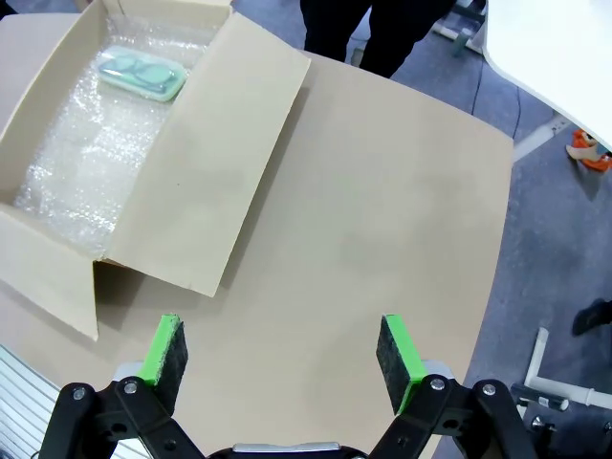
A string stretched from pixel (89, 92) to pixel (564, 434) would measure 221 centimetres.
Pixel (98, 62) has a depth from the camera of 44 centimetres.
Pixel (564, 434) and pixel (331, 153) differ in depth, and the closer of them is pixel (331, 153).
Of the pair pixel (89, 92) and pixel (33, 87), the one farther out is pixel (89, 92).
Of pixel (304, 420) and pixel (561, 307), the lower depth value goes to pixel (304, 420).
